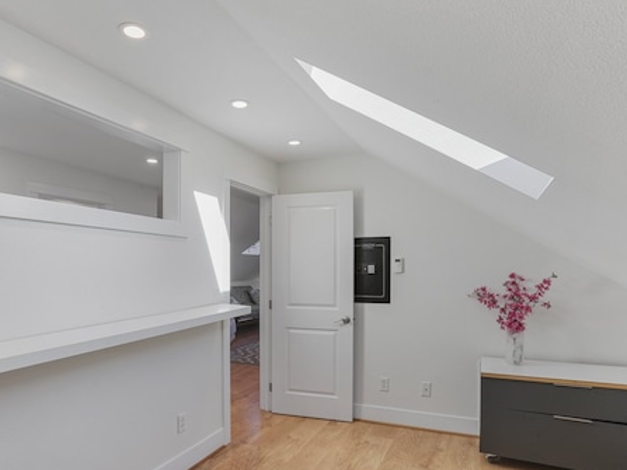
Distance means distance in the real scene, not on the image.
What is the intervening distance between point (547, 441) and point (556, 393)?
31cm

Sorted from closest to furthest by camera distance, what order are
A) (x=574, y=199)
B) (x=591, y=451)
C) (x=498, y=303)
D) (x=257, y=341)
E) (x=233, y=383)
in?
1. (x=574, y=199)
2. (x=591, y=451)
3. (x=498, y=303)
4. (x=233, y=383)
5. (x=257, y=341)

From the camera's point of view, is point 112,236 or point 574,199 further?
point 112,236

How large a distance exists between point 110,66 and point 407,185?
2.45 metres

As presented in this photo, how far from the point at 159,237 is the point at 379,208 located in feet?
6.48

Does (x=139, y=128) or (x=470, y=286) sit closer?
(x=139, y=128)

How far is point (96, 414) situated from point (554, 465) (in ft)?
9.11

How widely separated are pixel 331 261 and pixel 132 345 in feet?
6.36

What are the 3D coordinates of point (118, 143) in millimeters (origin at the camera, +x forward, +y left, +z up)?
(3596, 1778, 823)

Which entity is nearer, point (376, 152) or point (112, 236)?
point (112, 236)

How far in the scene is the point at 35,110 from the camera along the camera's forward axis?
9.06ft

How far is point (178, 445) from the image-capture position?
2.53m

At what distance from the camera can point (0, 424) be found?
1.56 meters

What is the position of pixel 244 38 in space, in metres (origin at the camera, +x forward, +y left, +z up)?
(1.80, 0.31, 0.86)

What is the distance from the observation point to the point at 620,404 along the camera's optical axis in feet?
8.34

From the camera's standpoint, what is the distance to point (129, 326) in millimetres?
1996

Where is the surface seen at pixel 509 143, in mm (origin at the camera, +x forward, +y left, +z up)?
(1324, -602, 280)

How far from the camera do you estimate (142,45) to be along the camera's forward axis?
184 centimetres

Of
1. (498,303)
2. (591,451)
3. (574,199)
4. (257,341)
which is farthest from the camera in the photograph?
(257,341)

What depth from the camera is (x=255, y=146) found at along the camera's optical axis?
346cm

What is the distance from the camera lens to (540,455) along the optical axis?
8.75ft

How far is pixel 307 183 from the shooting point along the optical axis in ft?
12.9

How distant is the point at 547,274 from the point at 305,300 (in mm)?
1940
